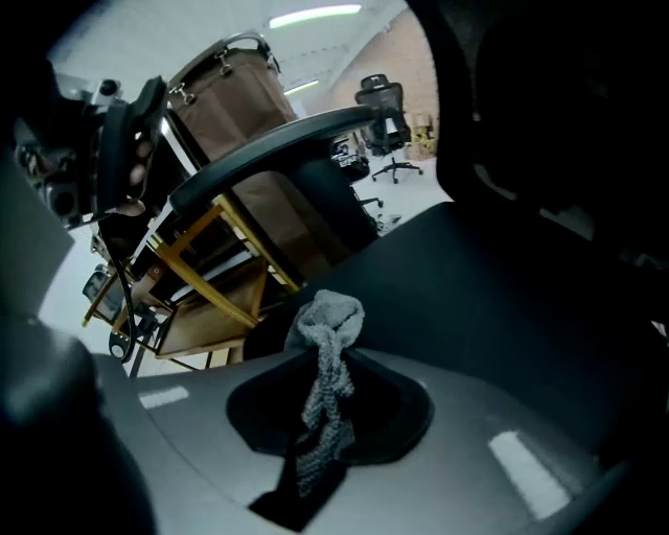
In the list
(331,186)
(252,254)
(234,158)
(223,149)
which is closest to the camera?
(234,158)

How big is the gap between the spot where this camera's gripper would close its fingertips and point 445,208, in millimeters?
284

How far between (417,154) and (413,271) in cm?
302.0

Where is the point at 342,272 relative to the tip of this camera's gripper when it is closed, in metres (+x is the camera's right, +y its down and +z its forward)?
(0.017, -0.048, 0.109)

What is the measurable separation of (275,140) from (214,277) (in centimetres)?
64.2

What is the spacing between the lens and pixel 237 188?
39.0cm

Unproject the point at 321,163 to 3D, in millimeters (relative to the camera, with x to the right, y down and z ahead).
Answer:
(-17, -129, 173)

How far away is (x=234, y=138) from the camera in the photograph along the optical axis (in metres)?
0.311

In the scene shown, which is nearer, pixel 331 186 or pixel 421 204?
pixel 331 186

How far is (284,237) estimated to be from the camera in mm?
533

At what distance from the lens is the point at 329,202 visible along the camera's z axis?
20.4cm

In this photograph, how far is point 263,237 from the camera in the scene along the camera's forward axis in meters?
0.521

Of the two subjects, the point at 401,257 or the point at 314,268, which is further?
the point at 314,268

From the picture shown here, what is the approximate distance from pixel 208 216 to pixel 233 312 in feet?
0.761

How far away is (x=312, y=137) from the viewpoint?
0.471 ft

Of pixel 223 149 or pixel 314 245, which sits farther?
pixel 314 245

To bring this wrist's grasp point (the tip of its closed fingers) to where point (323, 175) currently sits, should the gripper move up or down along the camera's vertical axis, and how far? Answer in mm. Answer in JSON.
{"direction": "up", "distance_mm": 170}

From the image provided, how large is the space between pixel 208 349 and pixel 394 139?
2.201 meters

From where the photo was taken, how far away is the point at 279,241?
0.528 meters

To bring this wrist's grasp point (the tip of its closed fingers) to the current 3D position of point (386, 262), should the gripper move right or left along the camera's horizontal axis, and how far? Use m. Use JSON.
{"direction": "right", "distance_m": 0.073}

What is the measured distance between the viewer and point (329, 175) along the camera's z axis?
0.602ft

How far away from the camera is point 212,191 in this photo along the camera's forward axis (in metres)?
0.142

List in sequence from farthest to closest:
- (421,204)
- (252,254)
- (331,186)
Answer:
1. (421,204)
2. (252,254)
3. (331,186)

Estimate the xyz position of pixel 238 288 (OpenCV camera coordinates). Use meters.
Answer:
(-0.309, 0.065, 0.460)

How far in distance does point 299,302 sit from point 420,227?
0.209 m

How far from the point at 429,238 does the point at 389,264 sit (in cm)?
7.3

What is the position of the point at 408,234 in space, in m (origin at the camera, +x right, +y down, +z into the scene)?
(0.108, -0.051, 0.220)
